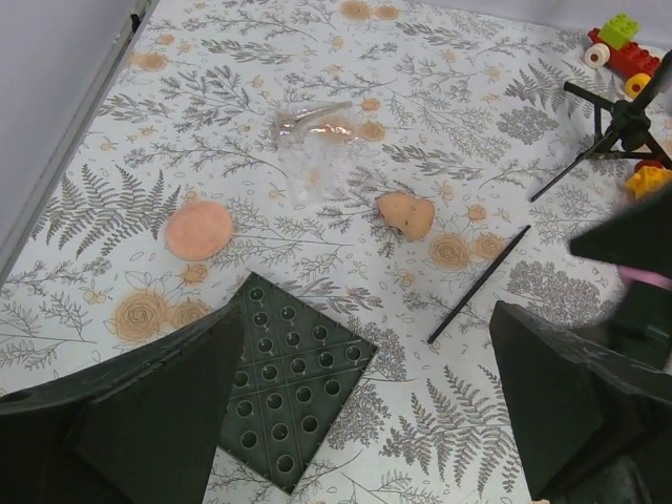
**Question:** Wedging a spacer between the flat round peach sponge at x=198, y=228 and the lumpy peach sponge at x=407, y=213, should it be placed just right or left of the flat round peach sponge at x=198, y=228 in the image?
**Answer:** Right

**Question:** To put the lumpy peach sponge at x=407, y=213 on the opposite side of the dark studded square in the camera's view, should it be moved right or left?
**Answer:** Left

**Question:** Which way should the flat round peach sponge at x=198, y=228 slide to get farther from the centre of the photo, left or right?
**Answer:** Left

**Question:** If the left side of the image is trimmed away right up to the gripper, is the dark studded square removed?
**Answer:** Yes

